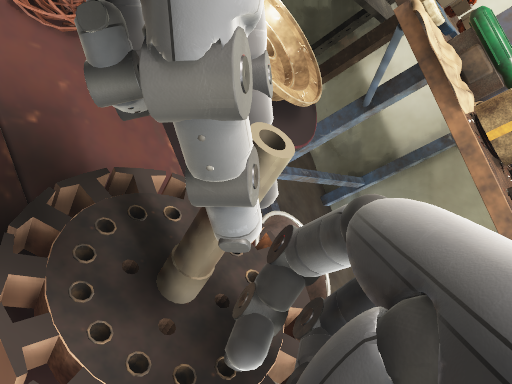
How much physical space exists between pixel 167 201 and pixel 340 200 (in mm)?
1198

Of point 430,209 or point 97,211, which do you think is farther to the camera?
point 97,211

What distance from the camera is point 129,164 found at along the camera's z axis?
27.7 cm

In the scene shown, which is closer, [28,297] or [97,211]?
[28,297]

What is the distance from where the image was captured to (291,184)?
4.245ft

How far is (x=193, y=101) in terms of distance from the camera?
0.111 meters

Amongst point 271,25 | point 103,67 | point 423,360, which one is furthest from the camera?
point 271,25

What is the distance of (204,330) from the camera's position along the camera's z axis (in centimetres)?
19.3

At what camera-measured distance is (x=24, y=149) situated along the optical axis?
228 millimetres

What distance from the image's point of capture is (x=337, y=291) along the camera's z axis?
16.5 cm

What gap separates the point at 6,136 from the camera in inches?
8.85

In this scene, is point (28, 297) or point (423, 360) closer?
point (423, 360)

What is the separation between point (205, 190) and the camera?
0.444 feet

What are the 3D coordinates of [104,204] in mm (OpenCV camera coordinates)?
(-69, 6, 214)

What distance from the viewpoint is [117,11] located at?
14.2 cm

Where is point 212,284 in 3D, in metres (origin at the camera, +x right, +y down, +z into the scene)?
(-0.020, 0.042, 0.212)

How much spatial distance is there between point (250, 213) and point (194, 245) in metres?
0.039

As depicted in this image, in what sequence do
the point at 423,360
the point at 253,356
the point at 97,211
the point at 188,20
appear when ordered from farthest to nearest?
the point at 97,211
the point at 253,356
the point at 188,20
the point at 423,360

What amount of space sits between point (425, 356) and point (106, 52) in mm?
119

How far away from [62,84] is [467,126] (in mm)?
427

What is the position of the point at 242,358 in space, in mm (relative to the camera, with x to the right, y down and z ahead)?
(-5, 58, 164)

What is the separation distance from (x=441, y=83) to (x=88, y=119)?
0.418m

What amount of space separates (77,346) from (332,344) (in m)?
0.110
